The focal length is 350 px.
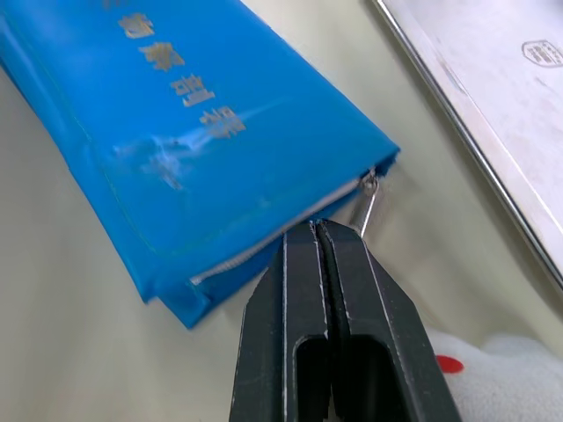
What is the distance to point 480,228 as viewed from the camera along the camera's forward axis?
12.4 cm

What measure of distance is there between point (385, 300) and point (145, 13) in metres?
0.125

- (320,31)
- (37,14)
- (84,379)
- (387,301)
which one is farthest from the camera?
(320,31)

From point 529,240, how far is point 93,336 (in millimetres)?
145

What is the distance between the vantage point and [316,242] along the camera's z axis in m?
0.085

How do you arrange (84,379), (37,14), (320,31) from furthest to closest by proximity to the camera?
(320,31)
(37,14)
(84,379)

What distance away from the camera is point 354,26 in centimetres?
16.8

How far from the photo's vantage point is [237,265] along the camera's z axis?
84 millimetres

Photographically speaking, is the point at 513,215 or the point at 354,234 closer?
the point at 354,234

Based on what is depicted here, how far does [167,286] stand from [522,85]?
19.6 centimetres

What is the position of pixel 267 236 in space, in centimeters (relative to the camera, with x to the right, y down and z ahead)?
(-0.3, 0.7, 8.5)

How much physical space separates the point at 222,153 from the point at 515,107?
5.95 inches

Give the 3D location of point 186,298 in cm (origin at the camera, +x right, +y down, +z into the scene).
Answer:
(-2.2, 2.2, 8.2)

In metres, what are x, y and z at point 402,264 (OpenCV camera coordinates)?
(0.040, 0.019, 0.112)

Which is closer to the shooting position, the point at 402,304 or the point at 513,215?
the point at 402,304

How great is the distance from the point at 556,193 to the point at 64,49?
0.630 ft

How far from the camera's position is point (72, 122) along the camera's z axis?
0.316 ft

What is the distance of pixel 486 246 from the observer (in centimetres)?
12.1

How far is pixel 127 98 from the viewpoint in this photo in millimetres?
102

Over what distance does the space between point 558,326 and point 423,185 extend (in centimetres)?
6.2

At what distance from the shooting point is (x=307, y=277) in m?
0.068

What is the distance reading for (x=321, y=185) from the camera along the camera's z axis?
0.093m

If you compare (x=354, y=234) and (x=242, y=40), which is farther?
(x=242, y=40)
